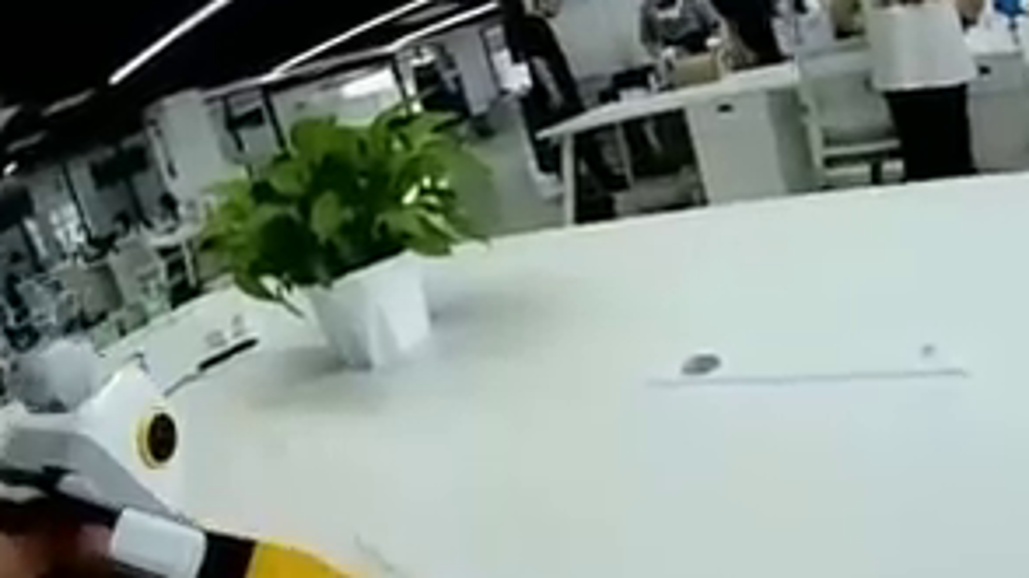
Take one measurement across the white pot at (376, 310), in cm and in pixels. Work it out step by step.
Real size ≈ 14.1 cm
Edges: (325, 336), (426, 297)
Apparent size = √((426 − 325)² + (336 − 297)²) = 108 px
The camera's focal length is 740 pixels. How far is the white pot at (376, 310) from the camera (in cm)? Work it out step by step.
Depth = focal length × real size / apparent size = 740 × 14.1 / 108 = 96.6 cm
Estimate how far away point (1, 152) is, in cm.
503.4
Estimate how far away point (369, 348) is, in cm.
94.6
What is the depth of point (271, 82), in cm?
563.3
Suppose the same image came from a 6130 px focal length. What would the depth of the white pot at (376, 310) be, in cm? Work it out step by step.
Depth = focal length × real size / apparent size = 6130 × 14.1 / 108 = 800.3 cm
